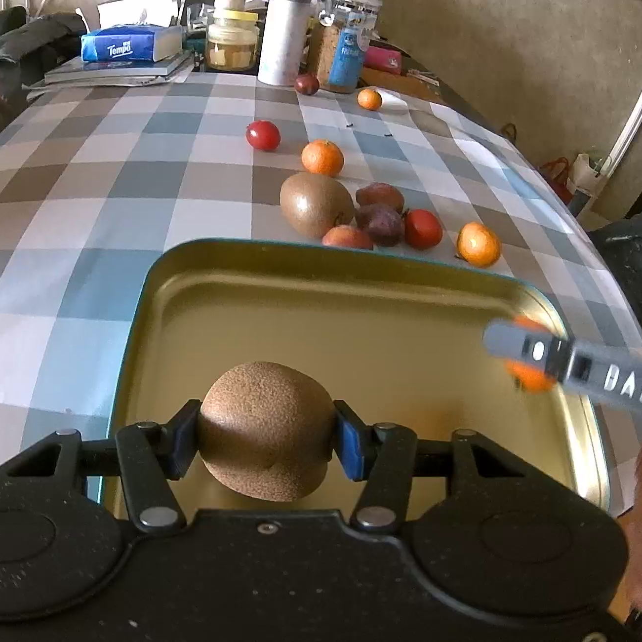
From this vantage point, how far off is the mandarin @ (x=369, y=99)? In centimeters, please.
That's 48.4 centimeters.
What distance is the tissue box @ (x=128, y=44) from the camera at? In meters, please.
0.465 meters.
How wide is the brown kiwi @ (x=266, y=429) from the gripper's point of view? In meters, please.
Roughly 0.050 meters.
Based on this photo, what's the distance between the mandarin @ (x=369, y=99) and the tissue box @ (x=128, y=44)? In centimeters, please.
My estimate is 41.8 centimeters.
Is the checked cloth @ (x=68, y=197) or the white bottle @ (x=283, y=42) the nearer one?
The checked cloth sits closer.
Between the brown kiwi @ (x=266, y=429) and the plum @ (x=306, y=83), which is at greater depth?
I'd go with the plum.
